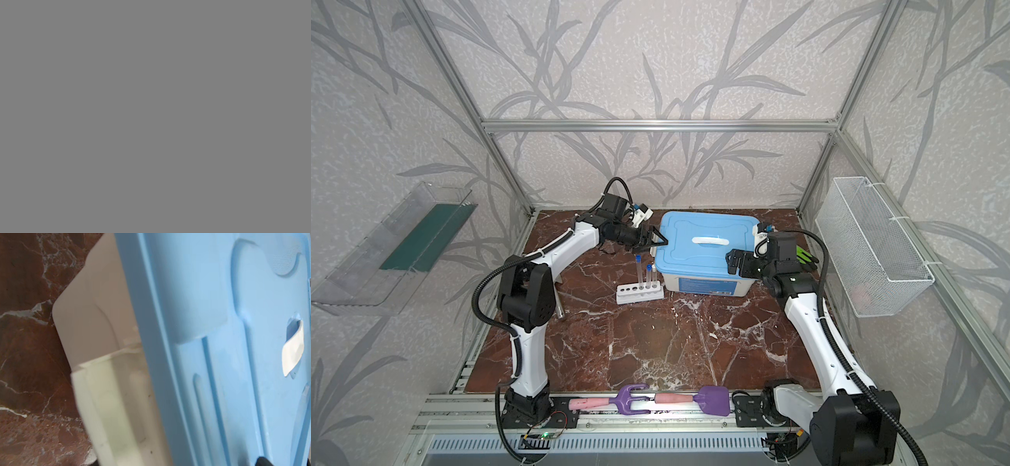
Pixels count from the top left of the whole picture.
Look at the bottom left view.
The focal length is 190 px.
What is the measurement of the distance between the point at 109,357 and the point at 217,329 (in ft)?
0.151

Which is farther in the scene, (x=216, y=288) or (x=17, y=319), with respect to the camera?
(x=17, y=319)

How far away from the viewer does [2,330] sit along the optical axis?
0.180 m

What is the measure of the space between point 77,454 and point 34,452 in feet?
0.128

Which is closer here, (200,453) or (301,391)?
(200,453)

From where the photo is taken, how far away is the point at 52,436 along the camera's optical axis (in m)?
0.196

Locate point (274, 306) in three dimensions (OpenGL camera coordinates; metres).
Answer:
(0.083, 0.028, -0.123)

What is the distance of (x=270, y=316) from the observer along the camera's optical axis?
0.382 feet

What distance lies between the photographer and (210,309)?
0.224 feet

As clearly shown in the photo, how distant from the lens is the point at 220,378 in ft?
0.244

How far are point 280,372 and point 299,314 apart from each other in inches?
3.94

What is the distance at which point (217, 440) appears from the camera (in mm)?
73

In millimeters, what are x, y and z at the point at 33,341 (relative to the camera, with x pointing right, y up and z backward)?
(-109, 6, -194)

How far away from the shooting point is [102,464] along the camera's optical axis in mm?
72

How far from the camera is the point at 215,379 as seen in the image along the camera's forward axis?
72 mm

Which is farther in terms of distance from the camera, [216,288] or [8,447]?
[8,447]

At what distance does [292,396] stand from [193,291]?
0.154 metres
